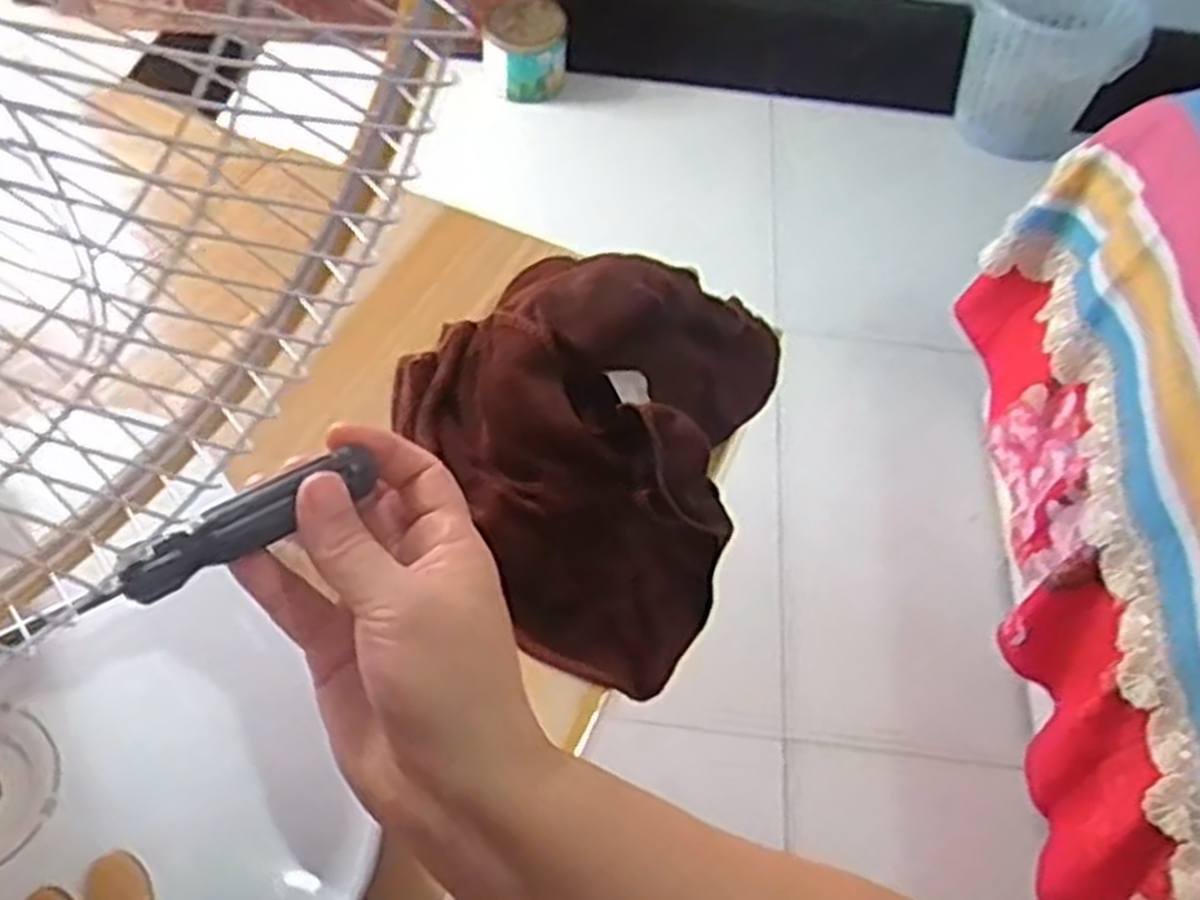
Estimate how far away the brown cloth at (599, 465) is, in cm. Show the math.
Endpoints: (638, 254), (638, 702)
Physical size ≈ 22.7 cm
Size in the image = 702 - 254 = 448 px
Focal length ≈ 1010 px
Depth = focal length · physical size / size in the image = 1010 · 22.7 / 448 = 51.2 cm
